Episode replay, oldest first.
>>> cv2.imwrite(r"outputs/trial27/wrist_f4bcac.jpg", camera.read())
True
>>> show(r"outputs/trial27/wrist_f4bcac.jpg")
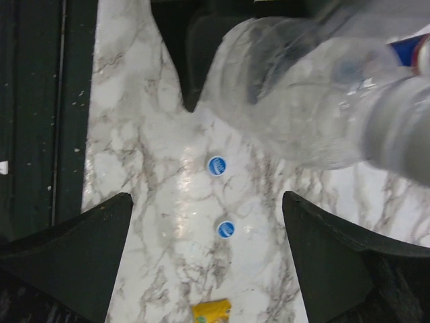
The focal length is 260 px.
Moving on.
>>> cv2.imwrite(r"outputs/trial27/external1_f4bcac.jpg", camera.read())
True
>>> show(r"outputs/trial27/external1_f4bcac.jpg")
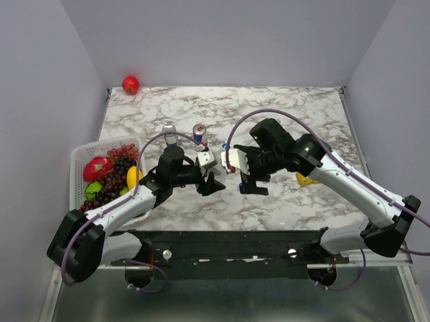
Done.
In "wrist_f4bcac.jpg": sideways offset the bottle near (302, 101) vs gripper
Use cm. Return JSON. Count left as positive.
{"left_cm": -3.8}
